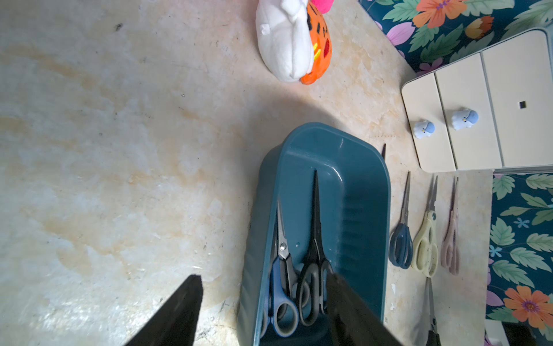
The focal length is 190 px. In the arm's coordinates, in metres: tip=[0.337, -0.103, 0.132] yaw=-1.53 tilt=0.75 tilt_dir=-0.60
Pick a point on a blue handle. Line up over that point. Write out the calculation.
Blue handle: pixel (400, 255)
Spot straight below the gripper: (212, 238)
Gap right in the picture ~ 0.324 m
Gap up in the picture ~ -0.056 m
Picture right, in the arm's axes = (cos(yaw), sin(yaw)) = (cos(-1.53), sin(-1.53)) = (0.041, -0.999)
Picture up, in the arm's axes = (-sin(yaw), cos(yaw)) = (0.999, 0.041)
Move = gap right * picture right + gap up * picture up = 0.324 * (0.041, -0.999) + (-0.056) * (0.999, 0.041) = (-0.043, -0.326) m
Goal = tip + move = (0.337, -0.103) + (-0.043, -0.326) = (0.294, -0.429) m
Distance to move = sqrt((-0.043)**2 + (-0.326)**2) = 0.329 m
Lined up before moving (within 0.02 m)? 0.329 >= 0.02, so no
